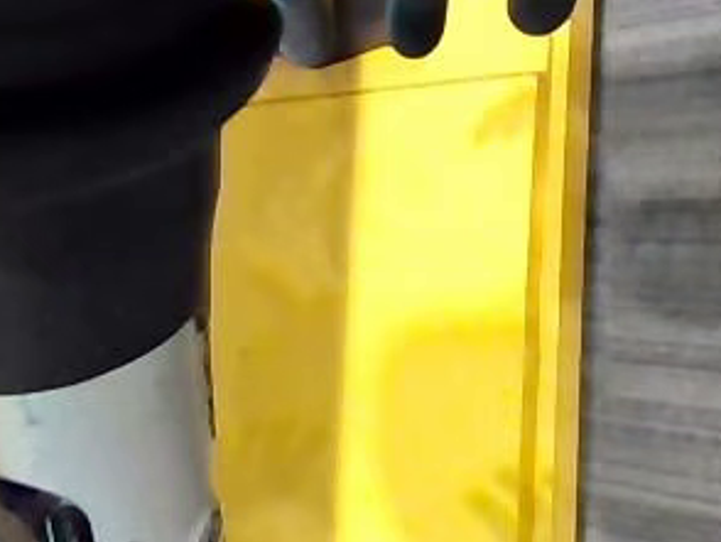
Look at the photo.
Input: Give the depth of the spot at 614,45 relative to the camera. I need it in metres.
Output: 0.653
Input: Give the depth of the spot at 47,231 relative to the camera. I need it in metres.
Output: 0.062
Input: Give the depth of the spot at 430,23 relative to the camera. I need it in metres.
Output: 0.189
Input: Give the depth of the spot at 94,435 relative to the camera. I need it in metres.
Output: 0.075
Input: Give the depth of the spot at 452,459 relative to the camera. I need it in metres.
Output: 0.489
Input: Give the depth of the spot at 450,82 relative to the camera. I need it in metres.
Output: 0.497
